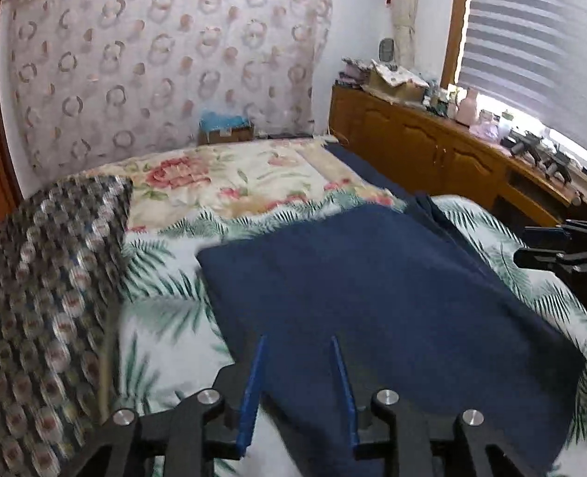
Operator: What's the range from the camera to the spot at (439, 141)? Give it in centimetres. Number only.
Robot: 133.1
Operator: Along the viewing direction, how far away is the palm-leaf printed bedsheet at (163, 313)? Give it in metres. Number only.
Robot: 0.220
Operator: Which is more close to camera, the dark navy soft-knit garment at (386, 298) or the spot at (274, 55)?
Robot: dark navy soft-knit garment at (386, 298)
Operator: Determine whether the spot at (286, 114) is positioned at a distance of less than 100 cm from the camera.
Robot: no
